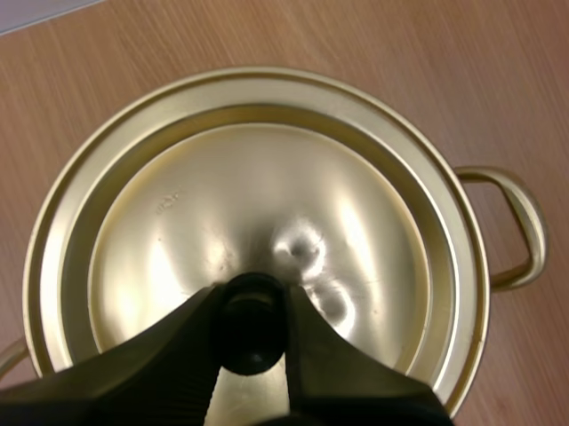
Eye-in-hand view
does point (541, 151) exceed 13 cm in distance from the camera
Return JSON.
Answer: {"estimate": true}
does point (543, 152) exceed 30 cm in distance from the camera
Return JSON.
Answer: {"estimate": false}
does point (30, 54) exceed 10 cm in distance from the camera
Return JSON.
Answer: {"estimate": true}
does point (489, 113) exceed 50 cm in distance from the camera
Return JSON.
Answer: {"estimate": false}
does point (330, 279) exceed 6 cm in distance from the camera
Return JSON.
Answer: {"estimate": true}
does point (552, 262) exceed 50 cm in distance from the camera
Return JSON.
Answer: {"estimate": false}
